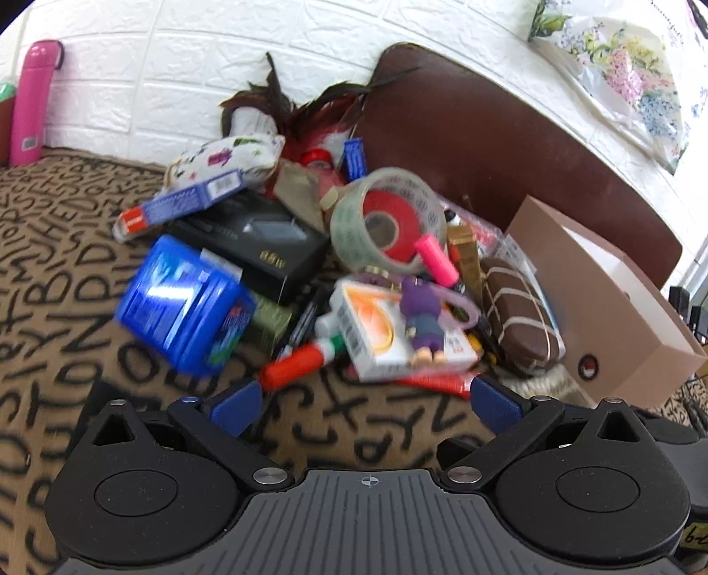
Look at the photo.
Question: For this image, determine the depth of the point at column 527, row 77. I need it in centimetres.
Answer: 35.7 cm

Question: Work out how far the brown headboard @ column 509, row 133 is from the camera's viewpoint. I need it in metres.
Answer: 0.396 m

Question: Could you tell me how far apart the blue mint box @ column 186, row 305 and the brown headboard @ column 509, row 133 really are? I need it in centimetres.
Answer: 45.4 cm

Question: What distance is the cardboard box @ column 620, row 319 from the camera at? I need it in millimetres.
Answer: 233 mm

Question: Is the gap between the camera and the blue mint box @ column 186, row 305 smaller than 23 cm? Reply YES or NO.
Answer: YES

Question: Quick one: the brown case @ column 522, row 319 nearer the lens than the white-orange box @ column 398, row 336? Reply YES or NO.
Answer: NO

